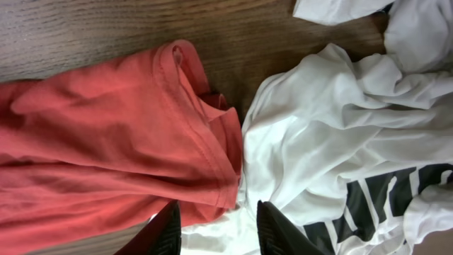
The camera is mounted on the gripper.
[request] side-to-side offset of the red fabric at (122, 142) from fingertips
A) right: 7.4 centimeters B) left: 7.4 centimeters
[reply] B
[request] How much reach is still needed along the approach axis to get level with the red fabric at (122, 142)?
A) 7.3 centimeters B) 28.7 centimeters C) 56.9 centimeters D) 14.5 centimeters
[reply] A
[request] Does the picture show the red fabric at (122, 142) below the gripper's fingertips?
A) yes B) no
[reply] B
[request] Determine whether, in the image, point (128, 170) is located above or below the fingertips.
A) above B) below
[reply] A
